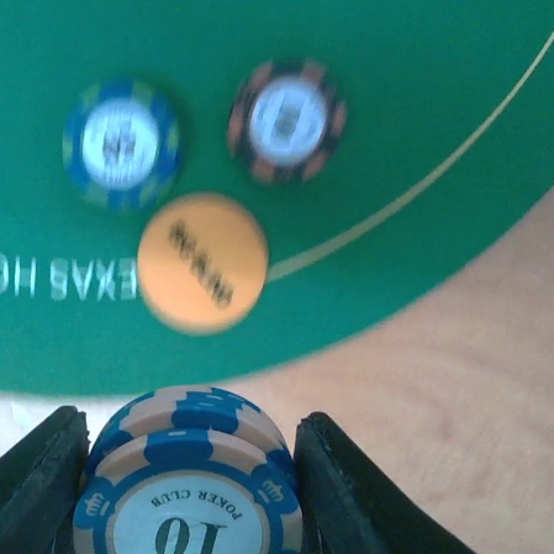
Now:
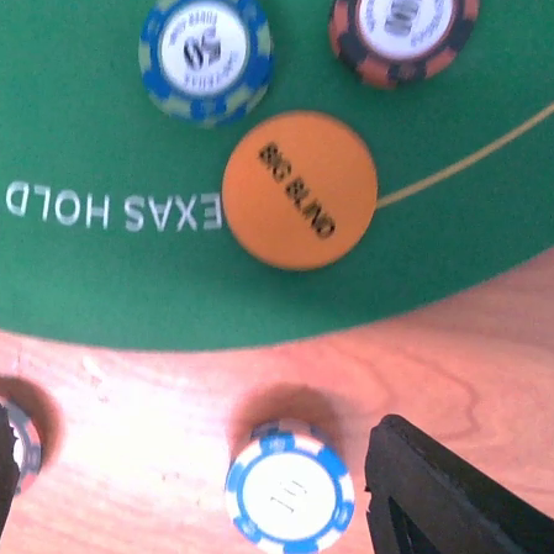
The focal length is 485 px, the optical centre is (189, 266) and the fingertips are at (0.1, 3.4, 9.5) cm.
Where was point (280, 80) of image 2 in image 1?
[187, 171]
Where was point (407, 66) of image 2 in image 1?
[288, 170]
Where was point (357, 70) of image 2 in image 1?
[248, 171]
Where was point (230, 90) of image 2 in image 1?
[142, 184]
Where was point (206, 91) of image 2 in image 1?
[121, 186]
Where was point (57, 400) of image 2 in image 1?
out of view
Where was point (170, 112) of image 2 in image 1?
[91, 201]
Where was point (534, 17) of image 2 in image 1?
[388, 130]
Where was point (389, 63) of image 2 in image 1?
[273, 167]
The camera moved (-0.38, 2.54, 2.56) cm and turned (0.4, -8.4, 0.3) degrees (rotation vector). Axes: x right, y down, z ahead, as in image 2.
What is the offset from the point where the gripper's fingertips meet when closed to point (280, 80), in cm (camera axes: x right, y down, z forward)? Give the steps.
In image 1: (187, 171)
Lens distortion: small
With the camera's turn undone = (187, 171) rotated by (-0.4, 8.4, -0.3) degrees = (258, 173)
Disparity in y = 173 - 80 = 93 px
Pixels from centre = 173 - 266 = -93 px
Depth = (focal length × move down - pixels from centre × move ahead) / disparity = (485 × 2.54 - (-93) × 2.56) / 93 = (1231.9 - (-238.08)) / 93 = 1469.98 / 93 = 15.8 cm
Right of the camera = (x - centre x) × depth / focal length = (280 - 189) × 15.8 / 485 = 3.0 cm
Down from the camera = (y - centre y) × depth / focal length = (80 - 266) × 15.8 / 485 = -6.1 cm
From the fingertips = (right, down, depth) - fingertips = (3.0, -6.1, 15.8) - (0.1, 3.4, 9.5) = (2.9, -9.5, 6.3) cm
Would closing now pinch that exact spot? no
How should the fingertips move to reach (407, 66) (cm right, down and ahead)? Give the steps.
In image 1: (288, 170)
Lens distortion: small
With the camera's turn undone = (288, 170) rotated by (-0.4, 8.4, -0.3) degrees = (364, 169)
Disparity in y = 169 - 66 = 103 px
Pixels from centre = 169 - 266 = -97 px
Depth = (focal length × move down - pixels from centre × move ahead) / disparity = (485 × 2.54 - (-97) × 2.56) / 103 = (1231.9 - (-248.32)) / 103 = 1480.22 / 103 = 14.4 cm
Right of the camera = (x - centre x) × depth / focal length = (407 - 189) × 14.4 / 485 = 6.5 cm
Down from the camera = (y - centre y) × depth / focal length = (66 - 266) × 14.4 / 485 = -5.9 cm
From the fingertips = (right, down, depth) - fingertips = (6.5, -5.9, 14.4) - (0.1, 3.4, 9.5) = (6.4, -9.3, 4.9) cm
Would closing now pinch that exact spot? no
